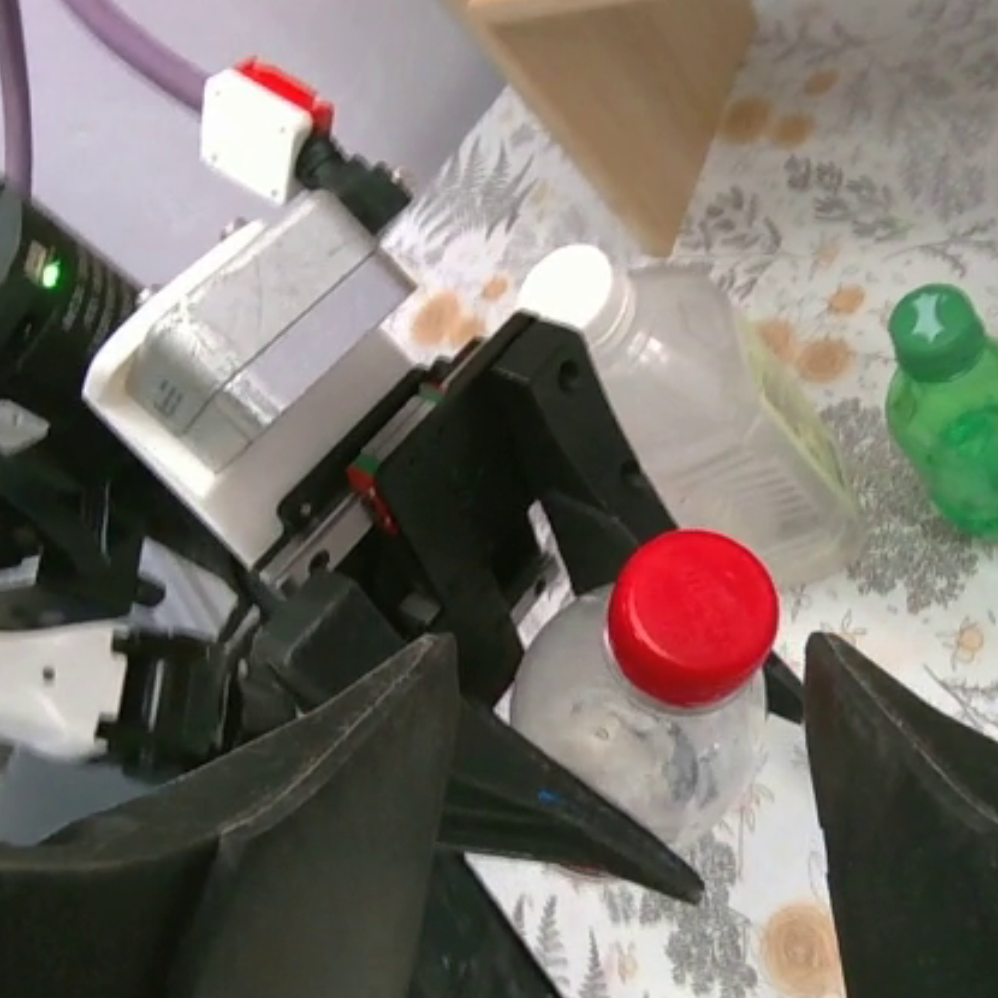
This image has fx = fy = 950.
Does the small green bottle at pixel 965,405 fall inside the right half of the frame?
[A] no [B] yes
B
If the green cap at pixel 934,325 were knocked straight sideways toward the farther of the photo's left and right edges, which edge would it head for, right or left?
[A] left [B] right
A
